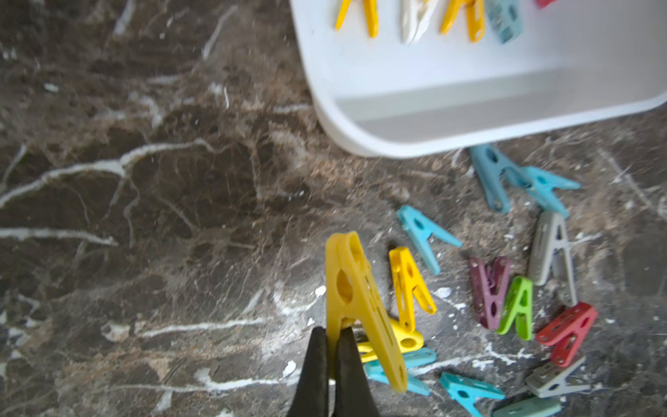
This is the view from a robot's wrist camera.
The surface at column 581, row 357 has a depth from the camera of 0.20 m.
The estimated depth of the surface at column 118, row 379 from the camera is 0.16 m.
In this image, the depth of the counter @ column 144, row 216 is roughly 0.15 m.
